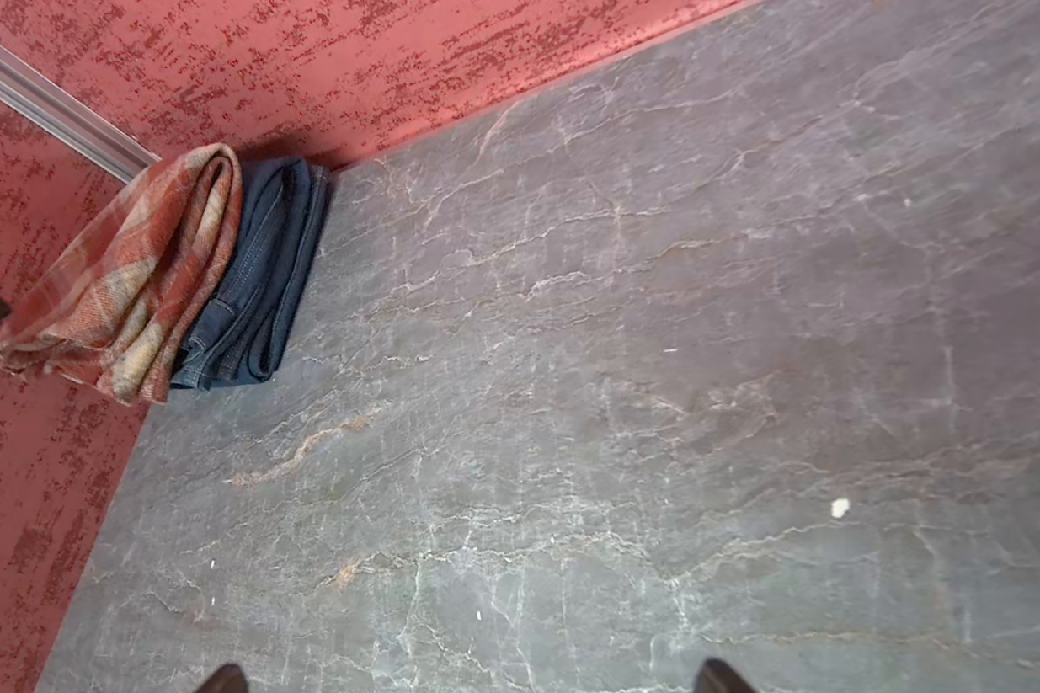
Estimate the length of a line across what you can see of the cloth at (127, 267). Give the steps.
Real size ≈ 20.8 cm
Edge pixels: (75, 381), (179, 156)
Size in pixels = √((179 − 75)² + (381 − 156)²) = 248 px
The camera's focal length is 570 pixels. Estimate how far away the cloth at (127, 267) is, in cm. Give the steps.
Depth = focal length × real size / size in pixels = 570 × 20.8 / 248 = 47.8 cm
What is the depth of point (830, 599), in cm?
21.0
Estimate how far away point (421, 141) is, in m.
0.509
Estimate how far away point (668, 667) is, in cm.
23.4
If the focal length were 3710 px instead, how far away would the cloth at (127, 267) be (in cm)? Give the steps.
Depth = focal length × real size / size in pixels = 3710 × 20.8 / 248 = 311.2 cm
